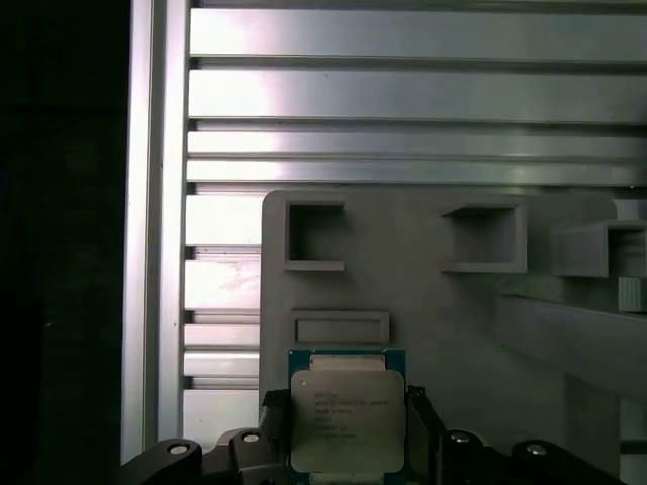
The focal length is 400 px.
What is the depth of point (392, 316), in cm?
24.1
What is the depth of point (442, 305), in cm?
24.1
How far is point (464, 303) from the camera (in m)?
0.24
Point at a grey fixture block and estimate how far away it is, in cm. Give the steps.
Location: (598, 243)
Opposite edges: (598, 223), (598, 277)
Apparent size = 277 − 223 = 54 px
True size ≈ 2.8 cm
Distance = focal length × true size ÷ apparent size = 400 × 2.8 ÷ 54 = 20.7 cm
